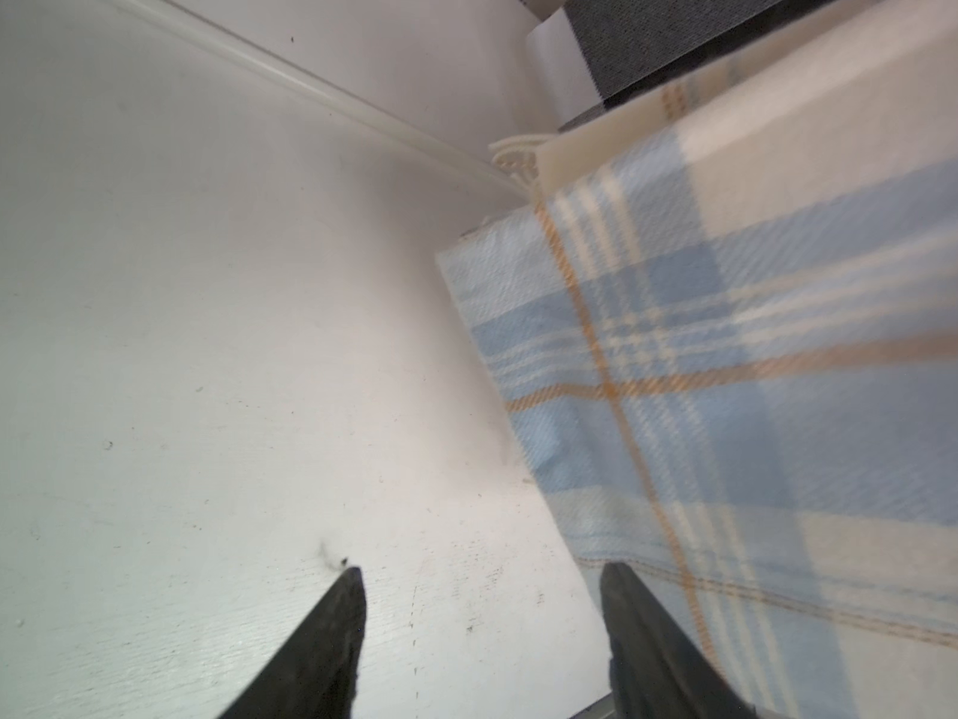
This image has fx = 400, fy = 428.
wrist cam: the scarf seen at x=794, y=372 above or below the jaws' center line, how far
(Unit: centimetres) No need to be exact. 3 centimeters up
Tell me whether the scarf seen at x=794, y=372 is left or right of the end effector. right
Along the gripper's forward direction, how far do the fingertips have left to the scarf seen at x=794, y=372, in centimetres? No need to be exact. 3 centimeters
